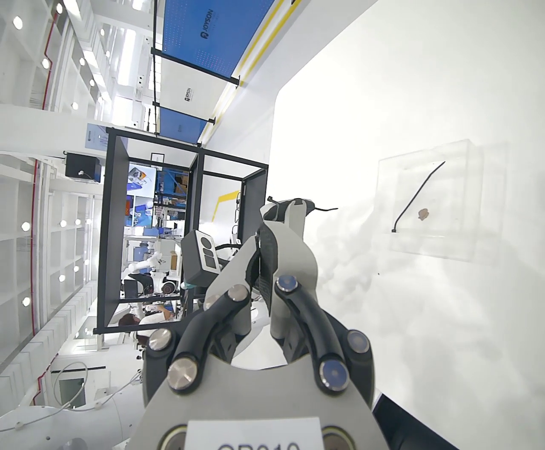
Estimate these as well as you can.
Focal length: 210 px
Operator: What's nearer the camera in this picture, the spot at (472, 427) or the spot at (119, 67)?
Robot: spot at (472, 427)
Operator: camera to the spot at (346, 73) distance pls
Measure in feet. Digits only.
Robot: 1.2
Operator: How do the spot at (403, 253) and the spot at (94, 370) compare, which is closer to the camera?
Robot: spot at (403, 253)
